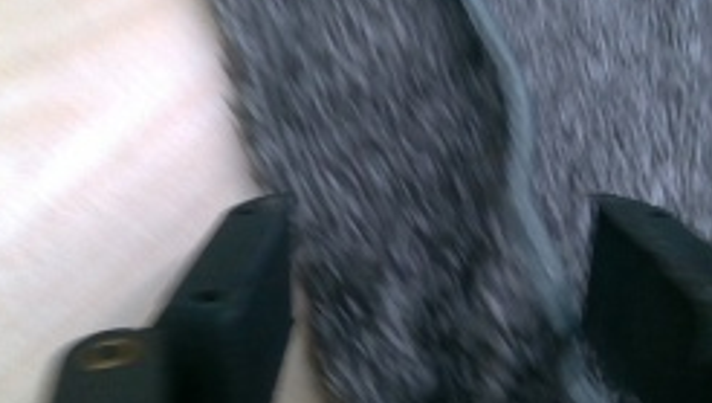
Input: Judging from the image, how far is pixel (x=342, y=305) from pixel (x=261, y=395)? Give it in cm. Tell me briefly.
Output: Going straight from pixel (x=342, y=305) to pixel (x=261, y=395) covers 4.3 cm.
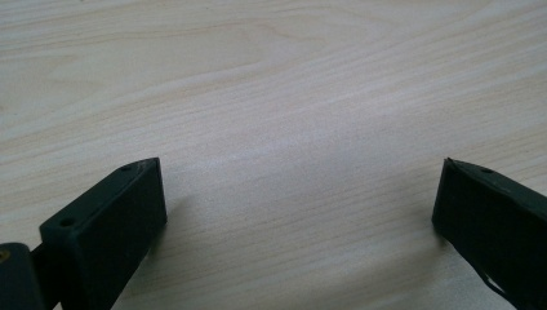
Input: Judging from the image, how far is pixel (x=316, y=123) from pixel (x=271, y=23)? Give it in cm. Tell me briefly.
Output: Going straight from pixel (x=316, y=123) to pixel (x=271, y=23) covers 6.3 cm.
